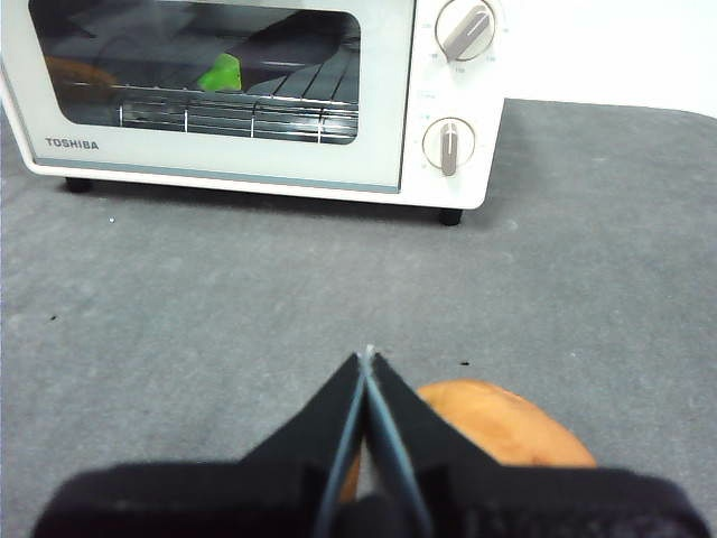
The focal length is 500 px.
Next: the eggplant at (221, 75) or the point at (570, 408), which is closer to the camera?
point at (570, 408)

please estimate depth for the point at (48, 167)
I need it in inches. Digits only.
15.7

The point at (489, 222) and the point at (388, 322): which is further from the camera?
point at (489, 222)

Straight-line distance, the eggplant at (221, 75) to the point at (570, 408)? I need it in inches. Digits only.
12.0

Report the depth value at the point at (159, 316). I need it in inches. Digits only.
12.2

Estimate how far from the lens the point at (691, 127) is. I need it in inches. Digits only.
25.4

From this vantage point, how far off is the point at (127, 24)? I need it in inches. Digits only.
13.2

